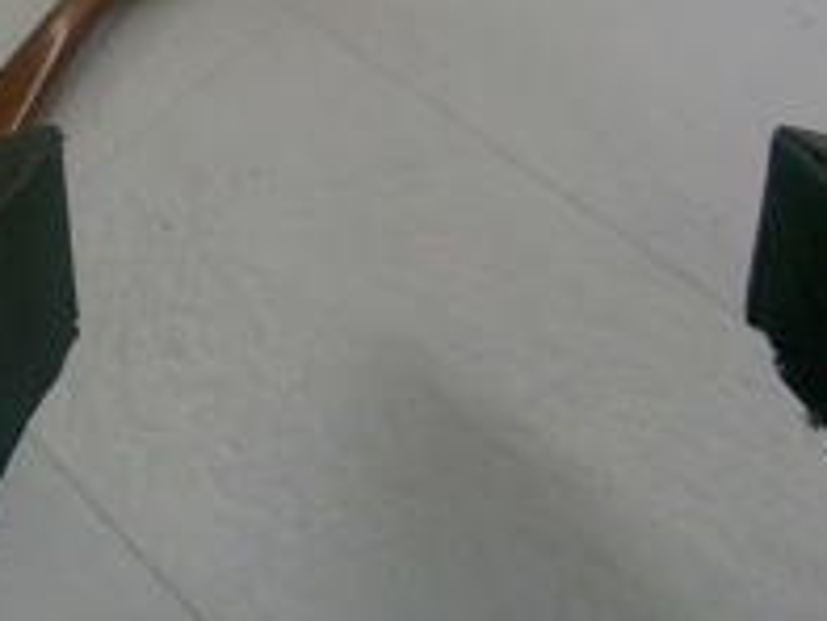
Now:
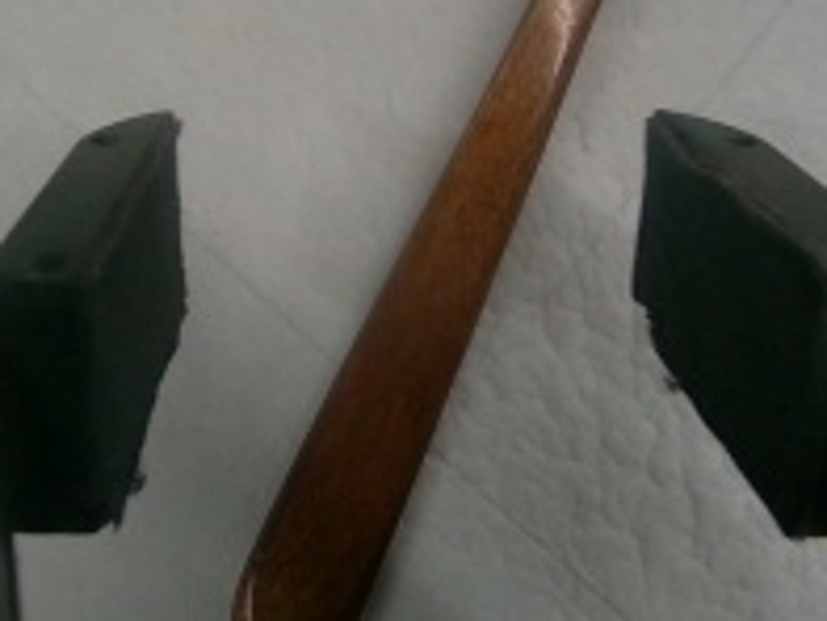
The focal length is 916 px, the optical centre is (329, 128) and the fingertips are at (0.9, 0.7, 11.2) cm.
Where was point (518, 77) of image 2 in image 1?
[17, 77]
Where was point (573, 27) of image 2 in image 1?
[64, 42]
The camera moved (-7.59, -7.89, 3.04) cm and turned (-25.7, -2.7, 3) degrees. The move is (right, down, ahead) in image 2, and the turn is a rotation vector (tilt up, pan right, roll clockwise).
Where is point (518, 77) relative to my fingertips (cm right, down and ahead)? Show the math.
Match in image 1: (17, 77)
Lens distortion: small
Without the rotation = (17, 77) rotated by (25.7, 2.7, -3) degrees = (13, -354)
Parallax in x = 13 - 518 = -505 px
Pixels from centre = 13 - 329 = -316 px
Depth = (focal length · move right - pixels from centre · move ahead) / parallax = (916 · (-7.59) - (-316) · 3.04) / (-505) = (-6952.44 - (-960.64)) / (-505) = -5991.8 / (-505) = 11.9 cm
Right of the camera = (x - centre x) · depth / focal length = (518 - 329) · 11.9 / 916 = 2.5 cm
Down from the camera = (y - centre y) · depth / focal length = (77 - 128) · 11.9 / 916 = -0.7 cm
From the fingertips = (right, down, depth) - fingertips = (2.5, -0.7, 11.9) - (0.9, 0.7, 11.2) = (1.6, -1.4, 0.7) cm
Between the fingers? maybe
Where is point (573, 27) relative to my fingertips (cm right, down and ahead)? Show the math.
Match in image 1: (64, 42)
Lens distortion: small
Without the rotation = (64, 42) rotated by (25.7, 2.7, -3) degrees = (57, -403)
Parallax in x = 57 - 573 = -516 px
Pixels from centre = 57 - 329 = -272 px
Depth = (focal length · move right - pixels from centre · move ahead) / parallax = (916 · (-7.59) - (-272) · 3.04) / (-516) = (-6952.44 - (-826.88)) / (-516) = -6125.56 / (-516) = 11.9 cm
Right of the camera = (x - centre x) · depth / focal length = (573 - 329) · 11.9 / 916 = 3.2 cm
Down from the camera = (y - centre y) · depth / focal length = (27 - 128) · 11.9 / 916 = -1.3 cm
From the fingertips = (right, down, depth) - fingertips = (3.2, -1.3, 11.9) - (0.9, 0.7, 11.2) = (2.3, -2.0, 0.7) cm
Between the fingers? maybe
